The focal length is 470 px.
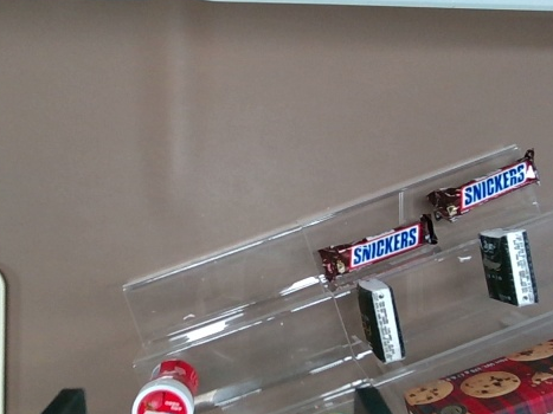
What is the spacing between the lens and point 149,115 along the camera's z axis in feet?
1.904

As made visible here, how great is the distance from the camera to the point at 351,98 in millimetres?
602

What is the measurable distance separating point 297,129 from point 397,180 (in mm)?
141

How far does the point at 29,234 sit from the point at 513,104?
62.7cm

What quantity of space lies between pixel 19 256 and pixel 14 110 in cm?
17.7

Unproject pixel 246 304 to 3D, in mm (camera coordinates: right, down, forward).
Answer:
(-37, 122, 580)

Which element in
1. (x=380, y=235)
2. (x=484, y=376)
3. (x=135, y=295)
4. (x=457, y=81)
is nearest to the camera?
(x=484, y=376)

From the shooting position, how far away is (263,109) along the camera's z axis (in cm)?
59.2

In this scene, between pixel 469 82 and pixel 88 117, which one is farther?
pixel 469 82

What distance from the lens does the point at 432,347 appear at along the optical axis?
0.585 meters

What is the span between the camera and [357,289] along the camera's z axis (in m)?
0.500

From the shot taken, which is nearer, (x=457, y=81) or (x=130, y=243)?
(x=130, y=243)

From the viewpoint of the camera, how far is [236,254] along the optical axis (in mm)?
579

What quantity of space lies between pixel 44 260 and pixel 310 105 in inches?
15.03

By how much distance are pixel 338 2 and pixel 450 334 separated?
0.440m

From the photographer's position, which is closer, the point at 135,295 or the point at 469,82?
the point at 135,295

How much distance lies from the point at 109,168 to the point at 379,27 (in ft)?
1.251

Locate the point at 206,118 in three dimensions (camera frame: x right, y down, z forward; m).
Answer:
(-0.087, -0.109, 0.586)

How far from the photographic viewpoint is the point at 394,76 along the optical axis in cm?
61.0

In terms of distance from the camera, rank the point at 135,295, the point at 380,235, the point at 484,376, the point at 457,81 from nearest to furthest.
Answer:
the point at 484,376 < the point at 380,235 < the point at 135,295 < the point at 457,81

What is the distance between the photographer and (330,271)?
0.506 meters

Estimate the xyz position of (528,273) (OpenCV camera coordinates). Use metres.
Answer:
(0.239, 0.064, 0.457)

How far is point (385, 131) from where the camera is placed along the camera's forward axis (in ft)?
1.983
